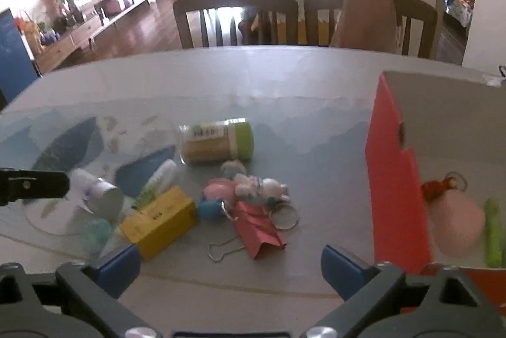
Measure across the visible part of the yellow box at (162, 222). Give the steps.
Real span: about 4.1 cm
Endpoints: (148, 204), (175, 240)
Span in pixels = sqrt((175 - 148)^2 + (240 - 204)^2) = 45 px
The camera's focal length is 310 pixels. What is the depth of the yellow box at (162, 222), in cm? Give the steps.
Depth = focal length * real span / span in pixels = 310 * 4.1 / 45 = 28.2 cm
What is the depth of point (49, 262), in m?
0.282
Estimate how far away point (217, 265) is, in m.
0.262
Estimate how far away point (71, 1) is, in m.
2.502
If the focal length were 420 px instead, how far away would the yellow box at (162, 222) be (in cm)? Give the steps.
Depth = focal length * real span / span in pixels = 420 * 4.1 / 45 = 38.3 cm
